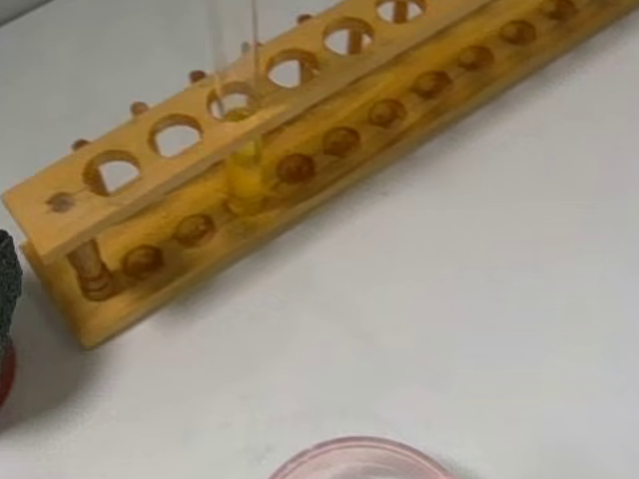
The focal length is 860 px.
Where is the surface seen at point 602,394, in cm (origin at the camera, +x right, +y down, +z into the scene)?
(12.4, 6.8, 37.7)

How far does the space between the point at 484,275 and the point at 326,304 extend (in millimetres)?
76

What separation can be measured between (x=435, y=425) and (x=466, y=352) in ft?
0.12

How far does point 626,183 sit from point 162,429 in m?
0.26

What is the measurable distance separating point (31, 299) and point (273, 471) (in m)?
0.14

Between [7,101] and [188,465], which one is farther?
[7,101]

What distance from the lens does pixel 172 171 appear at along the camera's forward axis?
0.33 m

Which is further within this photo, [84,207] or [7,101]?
[7,101]

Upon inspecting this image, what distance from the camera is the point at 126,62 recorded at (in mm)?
479

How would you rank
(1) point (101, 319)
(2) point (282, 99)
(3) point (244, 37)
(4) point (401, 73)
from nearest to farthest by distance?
(3) point (244, 37), (2) point (282, 99), (1) point (101, 319), (4) point (401, 73)

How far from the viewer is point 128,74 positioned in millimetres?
474

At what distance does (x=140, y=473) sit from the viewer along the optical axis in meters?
0.36

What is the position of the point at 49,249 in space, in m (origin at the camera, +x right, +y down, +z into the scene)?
(-0.102, 0.004, 0.316)

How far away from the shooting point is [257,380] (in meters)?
0.38

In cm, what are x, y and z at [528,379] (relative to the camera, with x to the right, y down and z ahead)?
(9.2, 6.2, 38.0)

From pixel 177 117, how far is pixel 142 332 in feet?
0.35

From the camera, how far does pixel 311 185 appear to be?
418 millimetres

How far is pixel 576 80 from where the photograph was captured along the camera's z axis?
467mm

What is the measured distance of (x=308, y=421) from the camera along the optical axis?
1.217 feet

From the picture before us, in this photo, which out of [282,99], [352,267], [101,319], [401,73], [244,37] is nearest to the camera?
[244,37]

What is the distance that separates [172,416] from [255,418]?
3.7cm

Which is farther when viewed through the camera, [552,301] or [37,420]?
[552,301]

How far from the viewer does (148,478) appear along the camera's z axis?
0.36 meters
